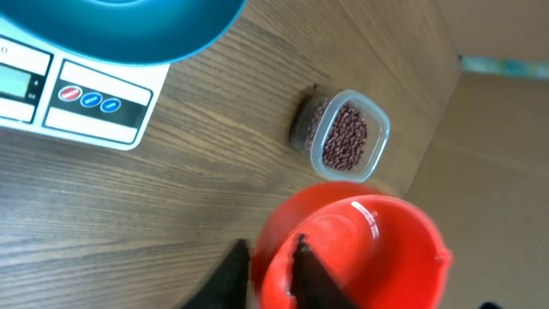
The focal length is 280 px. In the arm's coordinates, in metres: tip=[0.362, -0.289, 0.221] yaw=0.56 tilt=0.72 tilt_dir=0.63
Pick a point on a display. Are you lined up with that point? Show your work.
Display: at (14, 78)
Where the gripper would land if lowered straight down: (266, 248)
Error right in the image ≈ -0.057 m
Error up in the image ≈ 0.039 m
Image right, in the arm's axes = (cos(yaw), sin(yaw)) = (cos(0.56), sin(0.56)) = (0.847, 0.531)
Image up, in the arm's axes = (-sin(yaw), cos(yaw)) = (-0.531, 0.847)
Move = error right × image right + error up × image up = -0.057 × (0.847, 0.531) + 0.039 × (-0.531, 0.847) = (-0.069, 0.003) m
Goal = tip + move = (0.362, -0.289) + (-0.069, 0.003) = (0.293, -0.286) m
Length of the move = √((-0.069)² + 0.003²) = 0.069 m
Lined up (within 0.02 m)? 0.069 ≥ 0.02, so no
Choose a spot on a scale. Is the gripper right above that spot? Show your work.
Scale: at (79, 99)
Where the gripper would land if lowered straight down: (266, 248)
Error right in the image ≈ -0.024 m
Error up in the image ≈ 0.021 m
Image right, in the arm's axes = (cos(yaw), sin(yaw)) = (cos(0.56), sin(0.56)) = (0.847, 0.531)
Image up, in the arm's axes = (-sin(yaw), cos(yaw)) = (-0.531, 0.847)
Move = error right × image right + error up × image up = -0.024 × (0.847, 0.531) + 0.021 × (-0.531, 0.847) = (-0.031, 0.005) m
Goal = tip + move = (0.362, -0.289) + (-0.031, 0.005) = (0.331, -0.284) m
Length of the move = √((-0.031)² + 0.005²) = 0.031 m
Lined up (within 0.02 m)? 0.031 ≥ 0.02, so no
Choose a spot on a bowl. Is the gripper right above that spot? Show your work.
Bowl: at (141, 33)
Where the gripper would land if lowered straight down: (266, 248)
Error right in the image ≈ 0.020 m (measured in the arm's xy plane; from this camera angle, the point appears left of the landing spot)
Error up in the image ≈ 0.069 m
Image right, in the arm's axes = (cos(yaw), sin(yaw)) = (cos(0.56), sin(0.56)) = (0.847, 0.531)
Image up, in the arm's axes = (-sin(yaw), cos(yaw)) = (-0.531, 0.847)
Move = error right × image right + error up × image up = 0.020 × (0.847, 0.531) + 0.069 × (-0.531, 0.847) = (-0.020, 0.069) m
Goal = tip + move = (0.362, -0.289) + (-0.020, 0.069) = (0.342, -0.220) m
Length of the move = √((-0.020)² + 0.069²) = 0.072 m
Lined up (within 0.02 m)? 0.072 ≥ 0.02, so no
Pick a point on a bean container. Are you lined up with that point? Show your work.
Bean container: at (317, 120)
Where the gripper would land if lowered straight down: (266, 248)
Error right in the image ≈ 0.223 m
Error up in the image ≈ -0.035 m (measured in the arm's xy plane; from this camera angle, the point appears above the landing spot)
Image right, in the arm's axes = (cos(yaw), sin(yaw)) = (cos(0.56), sin(0.56)) = (0.847, 0.531)
Image up, in the arm's axes = (-sin(yaw), cos(yaw)) = (-0.531, 0.847)
Move = error right × image right + error up × image up = 0.223 × (0.847, 0.531) + (-0.035) × (-0.531, 0.847) = (0.207, 0.089) m
Goal = tip + move = (0.362, -0.289) + (0.207, 0.089) = (0.569, -0.200) m
Length of the move = √(0.207² + 0.089²) = 0.225 m
Lined up (within 0.02 m)? 0.225 ≥ 0.02, so no
